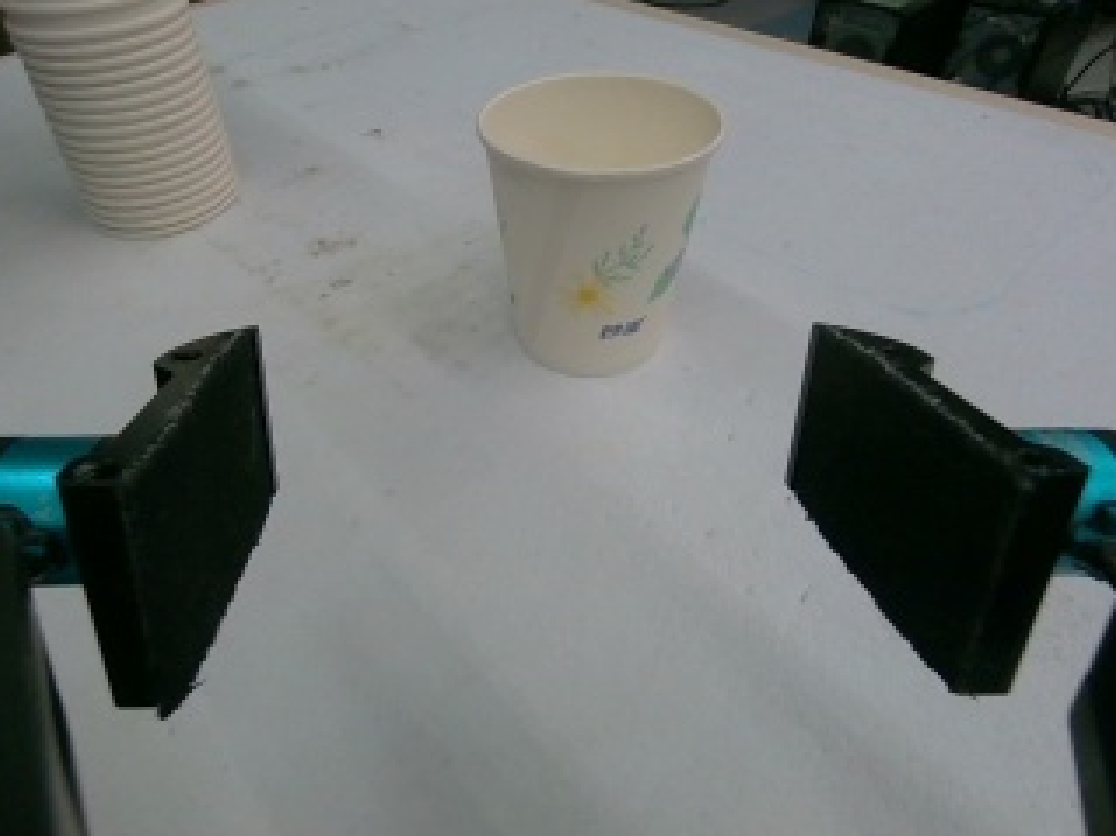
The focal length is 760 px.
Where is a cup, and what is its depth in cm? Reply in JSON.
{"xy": [599, 138], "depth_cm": 25.6}
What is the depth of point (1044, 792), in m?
0.16
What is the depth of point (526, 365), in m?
0.27
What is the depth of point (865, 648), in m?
0.19
